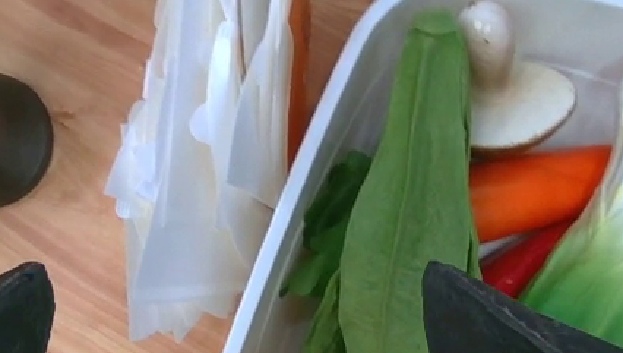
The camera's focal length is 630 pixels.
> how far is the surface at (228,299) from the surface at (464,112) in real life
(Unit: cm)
16.2
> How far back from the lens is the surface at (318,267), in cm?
34.8
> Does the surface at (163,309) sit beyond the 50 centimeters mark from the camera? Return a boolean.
False
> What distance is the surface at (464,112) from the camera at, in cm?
31.4
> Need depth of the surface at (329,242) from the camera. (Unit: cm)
35.0
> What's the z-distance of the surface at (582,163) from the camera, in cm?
35.7
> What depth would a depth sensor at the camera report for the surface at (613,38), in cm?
34.5
